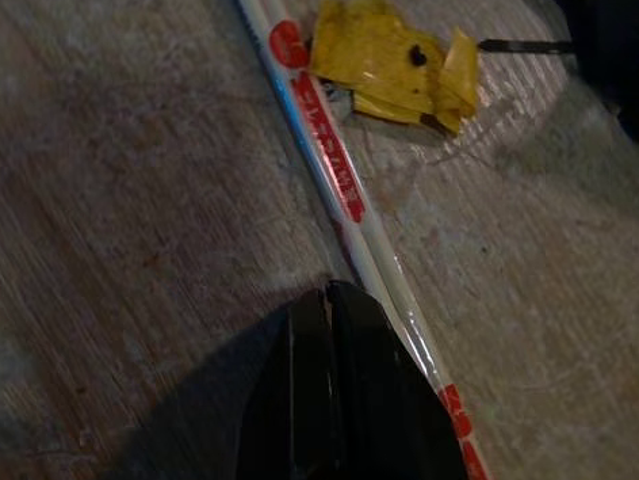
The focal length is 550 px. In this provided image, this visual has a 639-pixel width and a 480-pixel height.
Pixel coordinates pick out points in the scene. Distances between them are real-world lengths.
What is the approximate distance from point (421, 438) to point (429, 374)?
0.04 m

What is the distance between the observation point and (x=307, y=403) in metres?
0.07

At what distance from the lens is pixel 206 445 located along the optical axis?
108 mm

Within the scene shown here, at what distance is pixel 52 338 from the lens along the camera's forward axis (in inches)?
4.15

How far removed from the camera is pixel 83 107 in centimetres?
10.7

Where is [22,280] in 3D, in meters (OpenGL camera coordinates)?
(-0.058, -0.008, -0.104)

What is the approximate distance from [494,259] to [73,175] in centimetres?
8.8

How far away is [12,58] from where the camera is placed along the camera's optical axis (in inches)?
4.13

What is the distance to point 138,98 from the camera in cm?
10.8

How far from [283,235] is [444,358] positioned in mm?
41

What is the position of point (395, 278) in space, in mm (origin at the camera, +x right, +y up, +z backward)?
(16, -8, -113)

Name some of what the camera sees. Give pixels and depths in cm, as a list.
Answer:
- yellow scrap (394, 57): 11.1 cm

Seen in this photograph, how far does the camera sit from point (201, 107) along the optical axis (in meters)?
0.11

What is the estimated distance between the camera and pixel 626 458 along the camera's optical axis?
0.12m

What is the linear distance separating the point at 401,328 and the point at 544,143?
0.166ft
